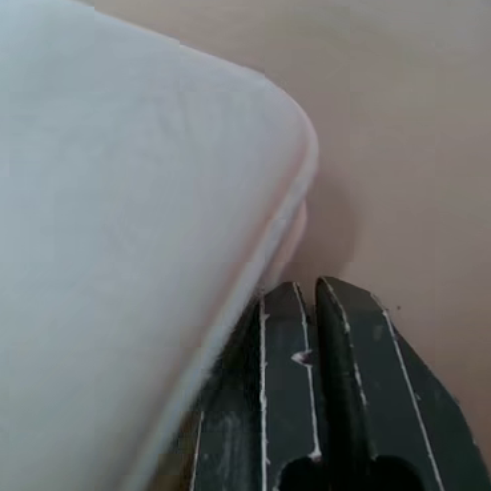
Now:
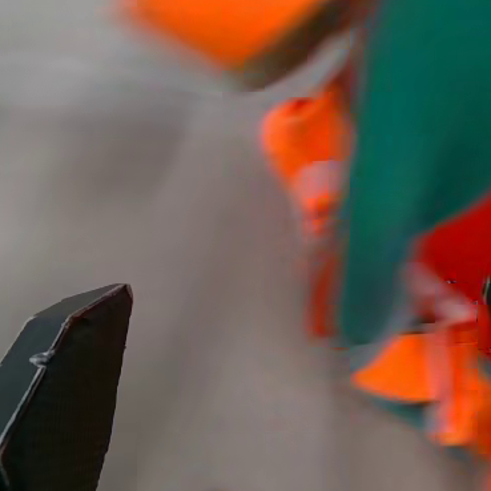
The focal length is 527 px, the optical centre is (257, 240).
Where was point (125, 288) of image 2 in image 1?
on the gripper
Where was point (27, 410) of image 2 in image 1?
on the gripper
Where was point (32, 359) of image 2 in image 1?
on the gripper
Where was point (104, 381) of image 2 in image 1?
on the gripper
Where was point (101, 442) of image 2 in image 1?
on the gripper
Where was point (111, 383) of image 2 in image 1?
on the gripper
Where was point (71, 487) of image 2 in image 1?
on the gripper
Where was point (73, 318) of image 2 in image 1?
on the gripper
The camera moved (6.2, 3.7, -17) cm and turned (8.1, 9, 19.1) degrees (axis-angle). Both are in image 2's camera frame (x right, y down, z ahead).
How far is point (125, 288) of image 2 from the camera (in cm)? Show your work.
In image 1: it moves with the camera, so can't triangulate
Depth ≈ 10.0 cm
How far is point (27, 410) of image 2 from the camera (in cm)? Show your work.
In image 1: it moves with the camera, so can't triangulate
Depth ≈ 6.4 cm
